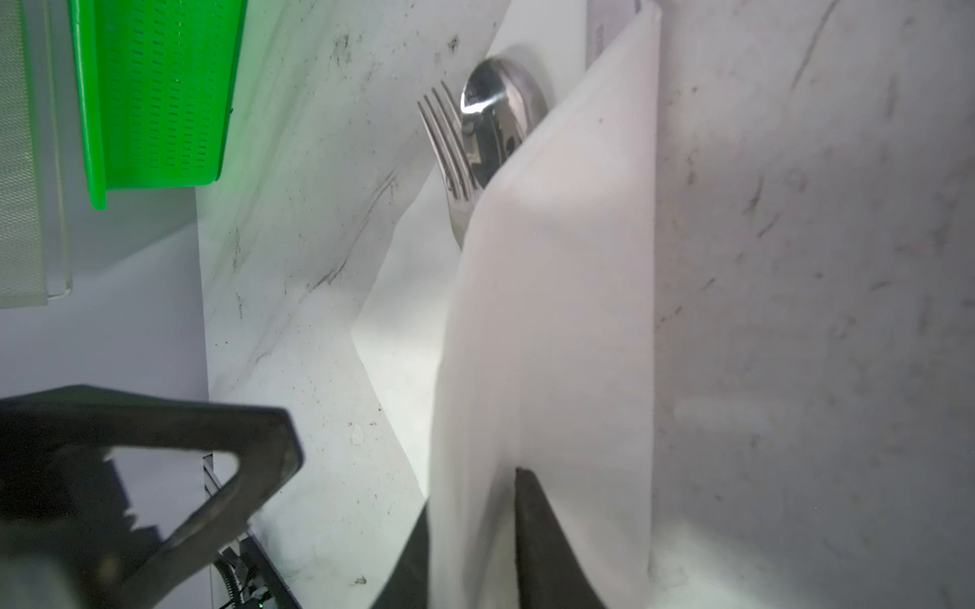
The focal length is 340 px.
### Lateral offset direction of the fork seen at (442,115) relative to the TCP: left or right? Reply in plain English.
left

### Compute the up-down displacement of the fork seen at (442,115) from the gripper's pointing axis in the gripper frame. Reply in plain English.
3.4 in up in the wrist view.

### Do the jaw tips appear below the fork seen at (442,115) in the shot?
Yes.

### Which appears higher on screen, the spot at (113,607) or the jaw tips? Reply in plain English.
The jaw tips are higher in the photo.

